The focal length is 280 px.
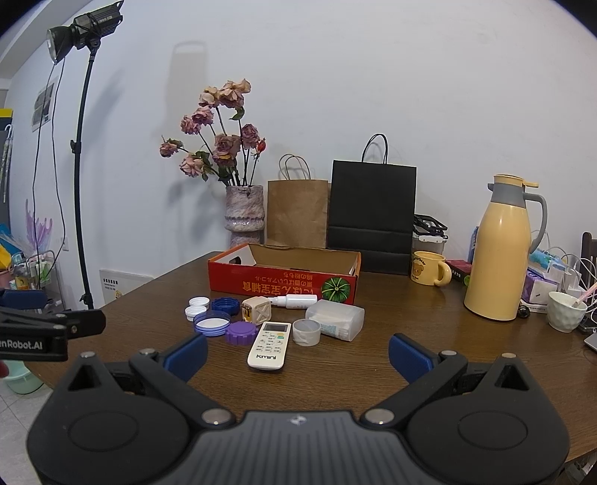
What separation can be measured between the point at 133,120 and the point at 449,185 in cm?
133.7

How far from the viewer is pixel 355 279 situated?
0.54 meters

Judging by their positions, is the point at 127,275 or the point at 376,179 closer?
the point at 376,179

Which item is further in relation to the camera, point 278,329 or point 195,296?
point 195,296

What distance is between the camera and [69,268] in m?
1.30

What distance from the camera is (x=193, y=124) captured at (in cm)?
75.1

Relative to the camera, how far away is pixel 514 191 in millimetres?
441

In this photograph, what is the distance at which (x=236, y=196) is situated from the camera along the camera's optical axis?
0.84m

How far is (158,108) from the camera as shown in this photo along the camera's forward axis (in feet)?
3.05

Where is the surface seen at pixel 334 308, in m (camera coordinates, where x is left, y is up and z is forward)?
(-0.058, -0.066, 0.463)

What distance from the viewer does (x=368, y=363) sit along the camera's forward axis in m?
0.38

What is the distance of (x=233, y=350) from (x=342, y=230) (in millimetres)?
535

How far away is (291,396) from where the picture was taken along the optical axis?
308mm

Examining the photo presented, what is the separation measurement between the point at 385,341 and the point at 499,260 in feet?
1.02

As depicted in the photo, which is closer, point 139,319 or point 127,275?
point 139,319

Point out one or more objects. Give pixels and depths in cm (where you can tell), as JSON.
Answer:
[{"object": "clear plastic box", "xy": [336, 323]}, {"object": "white remote", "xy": [269, 345], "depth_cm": 37.7}, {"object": "tape roll", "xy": [307, 331], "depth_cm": 43.3}, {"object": "red cardboard box", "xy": [284, 285], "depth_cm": 57.7}]

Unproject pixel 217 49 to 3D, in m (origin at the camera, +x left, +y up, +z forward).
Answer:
(0.332, 0.883, 0.818)

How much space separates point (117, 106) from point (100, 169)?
0.33m
